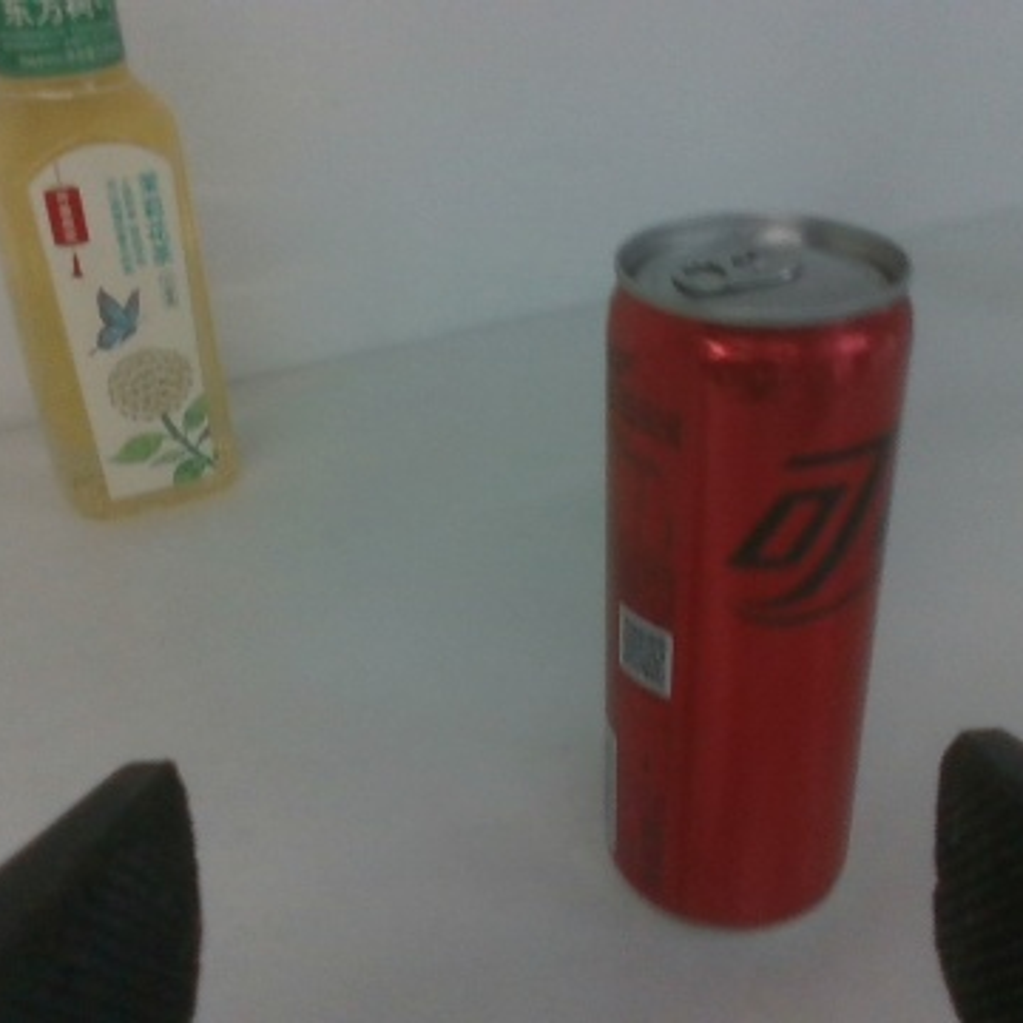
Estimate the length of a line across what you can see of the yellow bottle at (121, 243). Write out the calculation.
True size ≈ 5.9 cm
Opposite edges: (7, 266), (196, 228)
Apparent size = √((196 − 7)² + (266 − 228)²) = 193 px
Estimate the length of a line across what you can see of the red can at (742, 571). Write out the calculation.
True size ≈ 5.3 cm
Opposite edges: (606, 571), (879, 571)
Apparent size = 879 − 606 = 273 px
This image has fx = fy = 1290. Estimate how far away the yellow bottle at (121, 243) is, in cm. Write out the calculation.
Depth = focal length × true size ÷ apparent size = 1290 × 5.9 ÷ 193 = 39.4 cm
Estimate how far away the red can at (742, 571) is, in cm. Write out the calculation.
Depth = focal length × true size ÷ apparent size = 1290 × 5.3 ÷ 273 = 25.0 cm
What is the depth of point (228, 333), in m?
0.55
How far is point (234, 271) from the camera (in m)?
0.54
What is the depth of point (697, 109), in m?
0.60
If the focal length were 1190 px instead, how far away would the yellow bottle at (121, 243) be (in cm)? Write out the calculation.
Depth = focal length × true size ÷ apparent size = 1190 × 5.9 ÷ 193 = 36.4 cm
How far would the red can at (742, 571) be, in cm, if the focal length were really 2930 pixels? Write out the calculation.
Depth = focal length × true size ÷ apparent size = 2930 × 5.3 ÷ 273 = 56.9 cm
